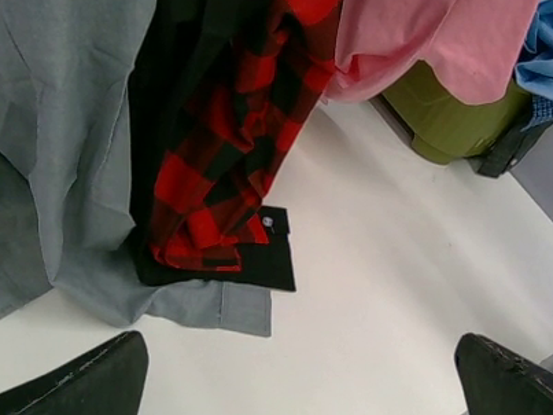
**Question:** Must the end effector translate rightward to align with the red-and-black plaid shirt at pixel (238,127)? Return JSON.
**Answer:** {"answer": false}

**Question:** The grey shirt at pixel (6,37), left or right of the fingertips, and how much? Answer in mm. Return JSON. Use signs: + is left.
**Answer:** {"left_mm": 156}

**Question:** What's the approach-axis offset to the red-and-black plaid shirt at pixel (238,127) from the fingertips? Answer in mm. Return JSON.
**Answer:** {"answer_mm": 282}

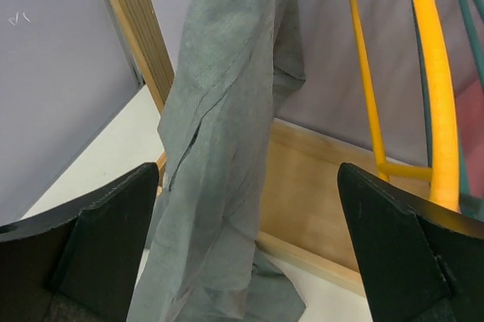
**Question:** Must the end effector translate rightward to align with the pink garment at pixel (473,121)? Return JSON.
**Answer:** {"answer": true}

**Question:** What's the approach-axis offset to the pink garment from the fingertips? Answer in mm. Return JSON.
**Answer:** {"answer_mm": 217}

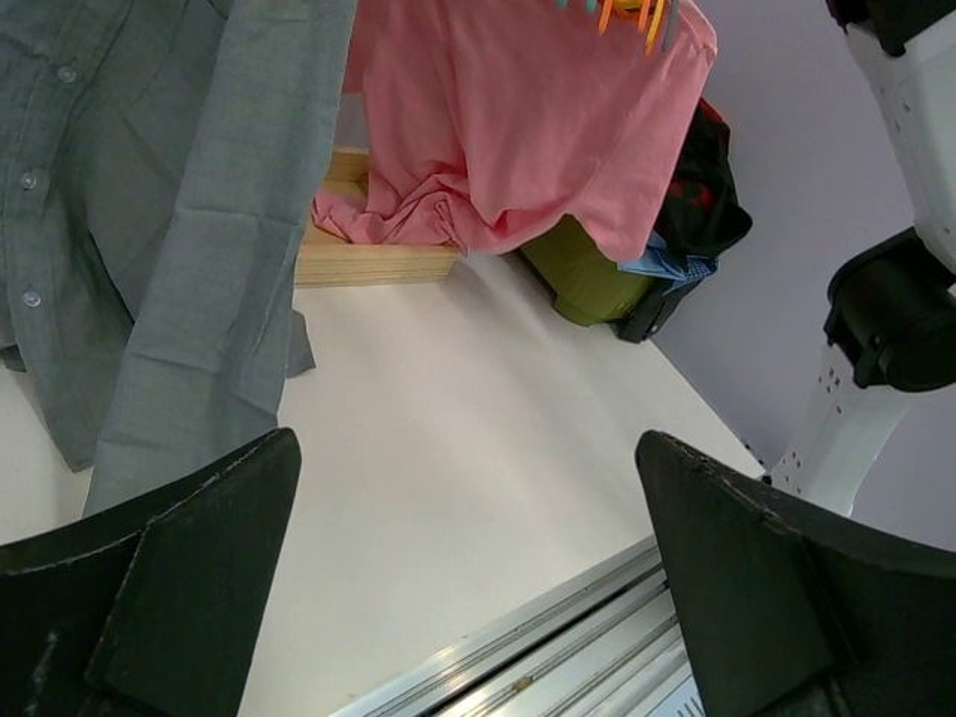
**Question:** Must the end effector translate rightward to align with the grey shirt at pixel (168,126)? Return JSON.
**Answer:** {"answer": false}

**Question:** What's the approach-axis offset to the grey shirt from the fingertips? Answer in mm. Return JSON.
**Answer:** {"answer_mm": 337}

